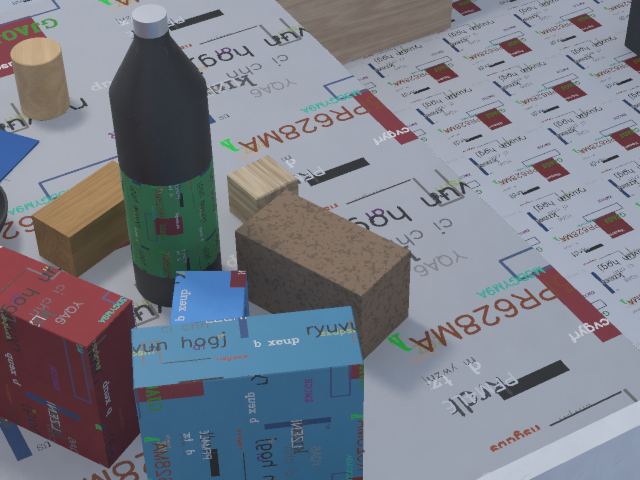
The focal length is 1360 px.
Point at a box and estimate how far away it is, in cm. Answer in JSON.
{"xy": [324, 267], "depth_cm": 125.6}
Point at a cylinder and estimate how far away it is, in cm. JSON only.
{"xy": [40, 78], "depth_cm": 154.2}
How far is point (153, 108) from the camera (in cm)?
118.9
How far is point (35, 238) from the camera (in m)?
1.425
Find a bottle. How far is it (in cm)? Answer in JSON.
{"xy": [164, 158], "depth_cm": 122.1}
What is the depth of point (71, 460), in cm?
120.2
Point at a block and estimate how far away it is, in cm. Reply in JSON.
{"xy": [83, 222], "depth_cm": 135.9}
